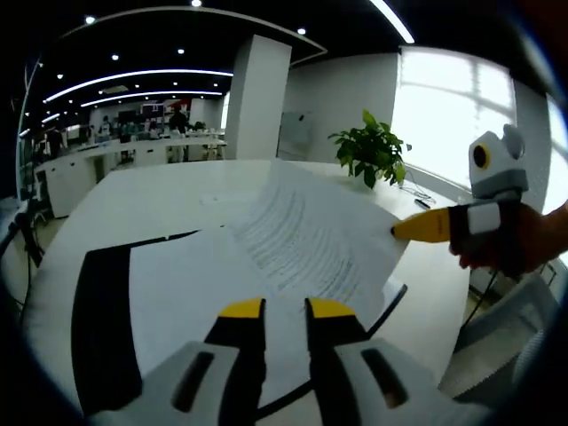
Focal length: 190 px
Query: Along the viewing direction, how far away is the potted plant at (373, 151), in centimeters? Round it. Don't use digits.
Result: seventy-five centimetres
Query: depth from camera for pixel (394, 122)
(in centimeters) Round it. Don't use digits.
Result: two hundred two centimetres
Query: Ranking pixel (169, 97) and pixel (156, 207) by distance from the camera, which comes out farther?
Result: pixel (169, 97)
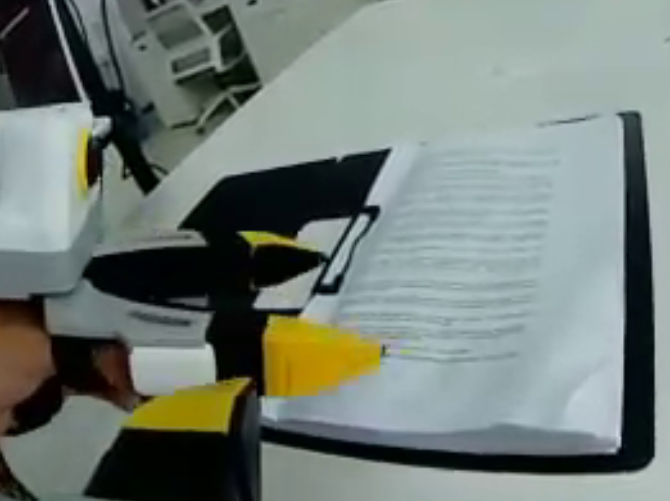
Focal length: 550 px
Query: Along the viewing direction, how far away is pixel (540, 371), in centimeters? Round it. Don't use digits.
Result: twenty-five centimetres
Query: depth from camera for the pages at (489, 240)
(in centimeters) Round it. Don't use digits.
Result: thirty-five centimetres
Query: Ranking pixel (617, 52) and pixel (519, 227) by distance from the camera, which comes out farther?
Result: pixel (617, 52)
